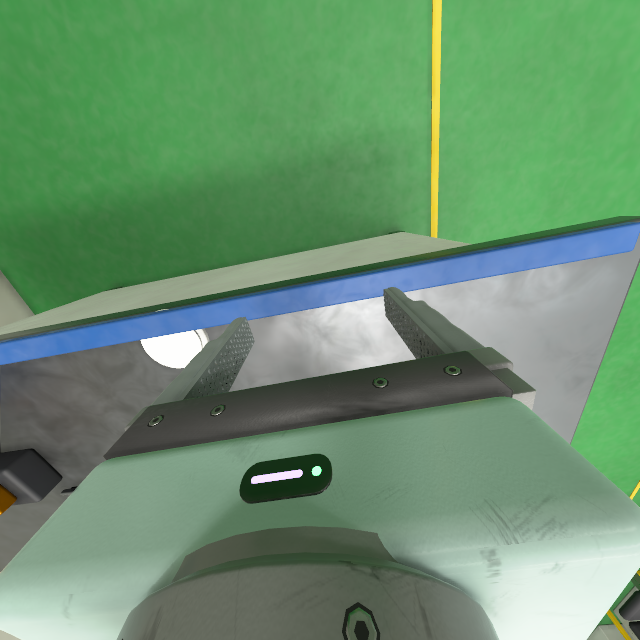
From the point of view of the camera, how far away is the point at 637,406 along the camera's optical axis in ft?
5.060

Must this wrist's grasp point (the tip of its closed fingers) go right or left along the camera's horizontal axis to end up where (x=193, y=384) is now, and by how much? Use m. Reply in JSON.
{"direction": "left", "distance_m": 0.057}

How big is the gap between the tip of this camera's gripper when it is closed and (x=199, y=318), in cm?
21.1

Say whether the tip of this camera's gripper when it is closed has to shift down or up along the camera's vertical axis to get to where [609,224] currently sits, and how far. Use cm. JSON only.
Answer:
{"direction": "up", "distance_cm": 11.9}

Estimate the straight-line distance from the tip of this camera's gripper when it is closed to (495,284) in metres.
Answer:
0.284

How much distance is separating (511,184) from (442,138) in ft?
1.239

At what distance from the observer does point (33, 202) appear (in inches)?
40.48

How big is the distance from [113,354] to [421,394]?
0.468m

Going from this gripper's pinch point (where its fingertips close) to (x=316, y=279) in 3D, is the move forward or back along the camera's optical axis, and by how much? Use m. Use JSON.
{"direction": "forward", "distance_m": 0.134}

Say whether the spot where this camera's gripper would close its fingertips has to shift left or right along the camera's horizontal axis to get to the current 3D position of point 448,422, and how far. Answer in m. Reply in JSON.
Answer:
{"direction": "right", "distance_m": 0.031}

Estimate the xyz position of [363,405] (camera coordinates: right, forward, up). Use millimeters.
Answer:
(12, 61, -23)

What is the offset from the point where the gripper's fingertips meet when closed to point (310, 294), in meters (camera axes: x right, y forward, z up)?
(-0.009, 0.118, 0.031)

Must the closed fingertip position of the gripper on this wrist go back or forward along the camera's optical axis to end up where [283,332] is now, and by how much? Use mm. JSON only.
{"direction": "forward", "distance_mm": 162}

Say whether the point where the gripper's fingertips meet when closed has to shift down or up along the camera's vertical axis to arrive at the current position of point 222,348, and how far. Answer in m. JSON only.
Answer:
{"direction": "down", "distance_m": 0.020}

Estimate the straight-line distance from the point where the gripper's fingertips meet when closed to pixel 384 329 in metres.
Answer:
0.190

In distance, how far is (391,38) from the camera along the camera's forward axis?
817 millimetres

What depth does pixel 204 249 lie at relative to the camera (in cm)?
111.4

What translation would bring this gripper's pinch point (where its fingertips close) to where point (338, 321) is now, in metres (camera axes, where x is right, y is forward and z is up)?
(0.031, 0.154, -0.005)

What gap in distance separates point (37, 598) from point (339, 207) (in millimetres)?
1156

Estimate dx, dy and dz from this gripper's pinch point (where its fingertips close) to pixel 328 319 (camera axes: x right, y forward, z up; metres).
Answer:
(0.016, 0.153, -0.002)
